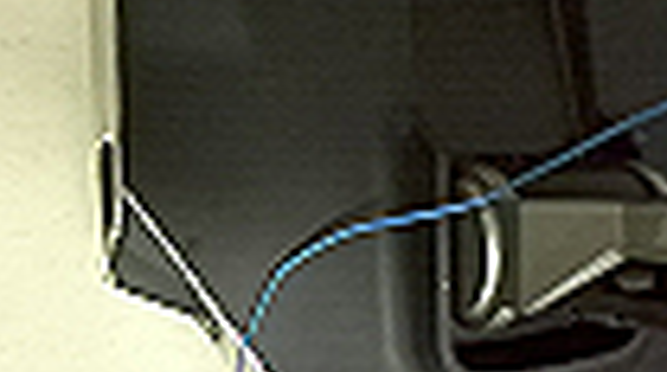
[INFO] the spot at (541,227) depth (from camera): 13.9 inches
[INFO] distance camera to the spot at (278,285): 16.6 inches
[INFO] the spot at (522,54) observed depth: 21.7 inches
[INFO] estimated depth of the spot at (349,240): 17.1 inches
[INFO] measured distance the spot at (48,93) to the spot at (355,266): 17.2 inches
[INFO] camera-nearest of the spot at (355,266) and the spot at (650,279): The spot at (650,279)
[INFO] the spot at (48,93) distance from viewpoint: 26.7 inches
